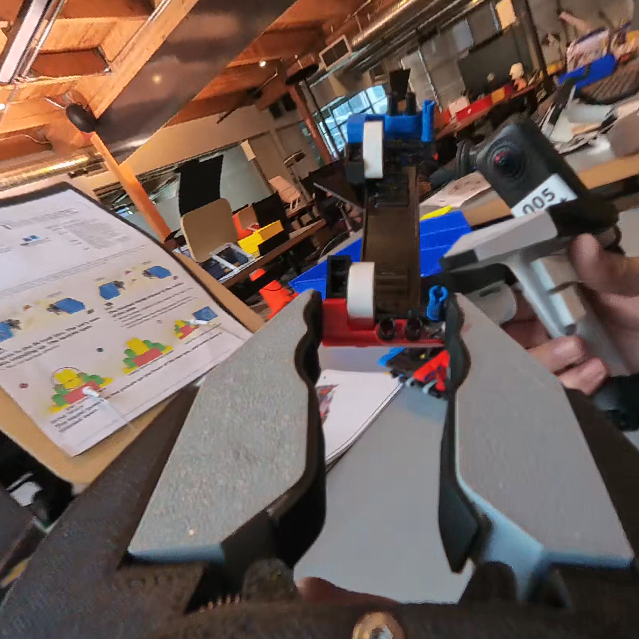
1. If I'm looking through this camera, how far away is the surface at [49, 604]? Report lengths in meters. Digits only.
0.061
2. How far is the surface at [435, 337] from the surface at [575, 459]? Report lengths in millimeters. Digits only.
63
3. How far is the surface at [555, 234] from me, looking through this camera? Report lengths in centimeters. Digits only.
18.4
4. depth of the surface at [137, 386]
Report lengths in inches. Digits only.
22.9
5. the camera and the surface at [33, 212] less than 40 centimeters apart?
No
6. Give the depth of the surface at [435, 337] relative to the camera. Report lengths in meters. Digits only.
0.129
